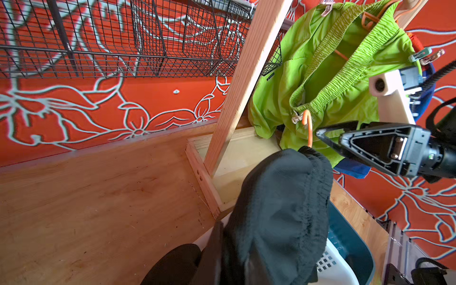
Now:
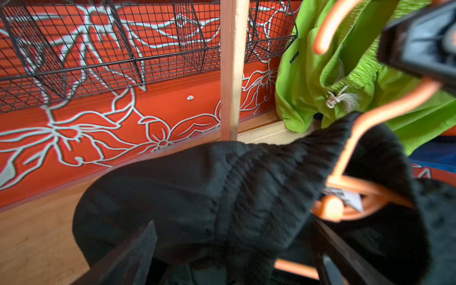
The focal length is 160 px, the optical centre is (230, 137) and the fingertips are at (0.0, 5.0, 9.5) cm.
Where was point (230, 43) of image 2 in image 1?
[249, 66]
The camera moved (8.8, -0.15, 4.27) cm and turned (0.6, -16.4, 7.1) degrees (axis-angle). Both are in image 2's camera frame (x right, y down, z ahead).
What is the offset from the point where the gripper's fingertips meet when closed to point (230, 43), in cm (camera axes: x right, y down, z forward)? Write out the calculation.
In image 1: (249, 66)
Lens distortion: small
With the camera's turn undone = (249, 66) rotated by (-0.6, 16.4, -7.1) degrees = (288, 58)
Shift in x = 288 - 230 = 58 px
Pixels from centre = 288 - 230 = 58 px
Depth = (focal length × move right - pixels from centre × move ahead) / shift = (160 × 8.8 - 58 × 4.27) / 58 = (1408 - 247.66) / 58 = 1160.34 / 58 = 20.0 cm
Right of the camera ≈ -0.1 cm
Down from the camera ≈ -11.1 cm
Offset = (right, down, depth) - fingertips = (-0.1, -11.1, 20.0) - (0.0, 5.0, 9.5) = (-0.1, -16.1, 10.5) cm
Between the fingers? no
